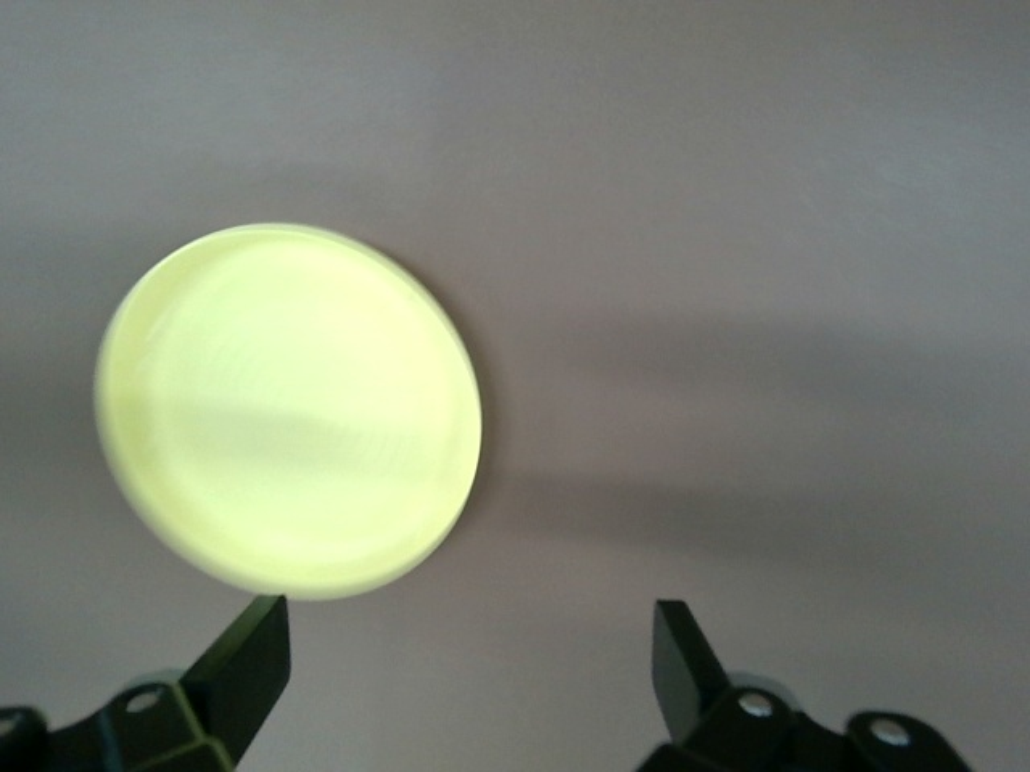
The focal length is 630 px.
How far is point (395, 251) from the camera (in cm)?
28.6
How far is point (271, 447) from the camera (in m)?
0.31
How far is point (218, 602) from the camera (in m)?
0.34
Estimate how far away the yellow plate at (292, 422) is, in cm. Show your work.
Real size: about 18.7 cm
Opposite edges: (97, 382), (480, 437)
Apparent size = sqrt((480 - 97)^2 + (437 - 382)^2) = 387 px
Distance from the camera = focal length * real size / apparent size = 630 * 18.7 / 387 = 30.4 cm
